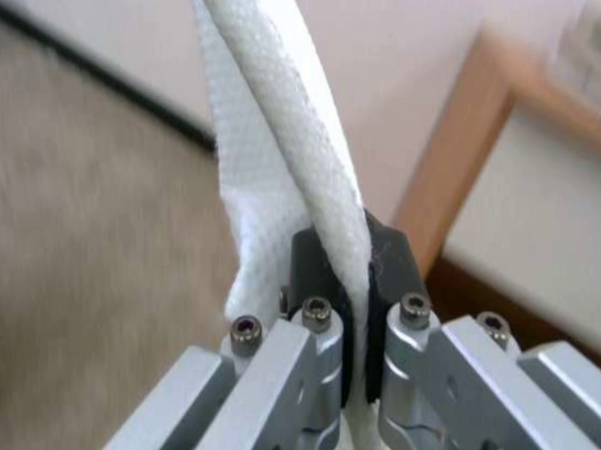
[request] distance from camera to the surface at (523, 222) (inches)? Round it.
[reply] About 15 inches
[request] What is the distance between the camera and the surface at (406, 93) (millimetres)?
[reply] About 679 millimetres
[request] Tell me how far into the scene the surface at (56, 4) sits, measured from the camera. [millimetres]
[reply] About 869 millimetres
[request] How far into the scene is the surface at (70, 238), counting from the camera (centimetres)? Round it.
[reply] About 60 centimetres
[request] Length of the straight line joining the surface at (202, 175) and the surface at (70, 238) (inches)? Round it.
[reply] About 12 inches
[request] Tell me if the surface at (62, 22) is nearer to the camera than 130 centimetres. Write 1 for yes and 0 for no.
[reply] 1
